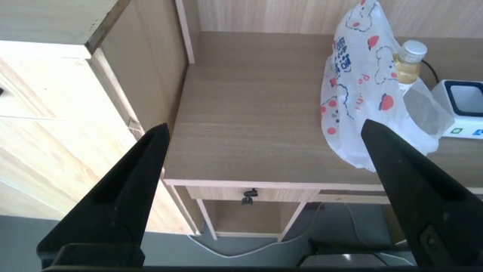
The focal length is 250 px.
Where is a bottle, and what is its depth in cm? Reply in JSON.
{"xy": [410, 56], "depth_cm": 41.9}
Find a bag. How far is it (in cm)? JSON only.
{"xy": [361, 95], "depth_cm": 46.1}
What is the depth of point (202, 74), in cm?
63.1
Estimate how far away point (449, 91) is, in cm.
52.1
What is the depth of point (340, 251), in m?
1.061
